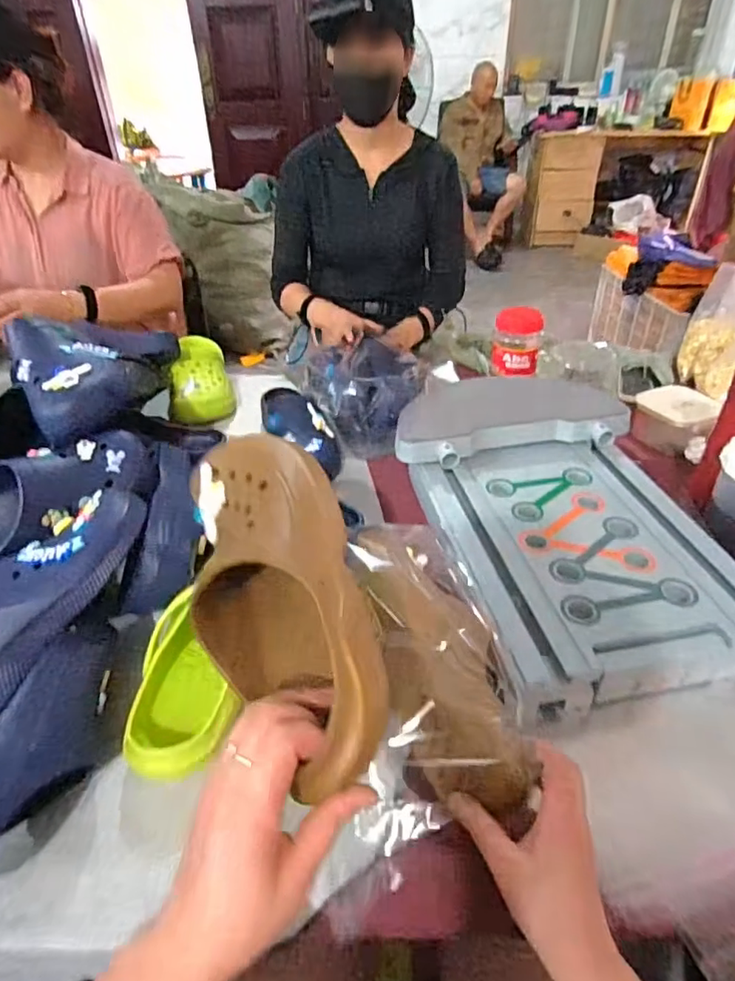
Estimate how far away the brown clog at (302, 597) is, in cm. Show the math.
Endpoints: (223, 441), (342, 790)
True size ≈ 25.7 cm
Size in pixels = √((342 - 223)² + (790 - 441)²) = 369 px
Focal length ≈ 560 px
Distance = focal length · true size / size in pixels = 560 · 25.7 / 369 = 39.0 cm
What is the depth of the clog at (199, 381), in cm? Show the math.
Endpoints: (202, 336), (202, 425)
True size ≈ 16.7 cm
Size in pixels = 425 - 336 = 89 px
Distance = focal length · true size / size in pixels = 560 · 16.7 / 89 = 105.1 cm
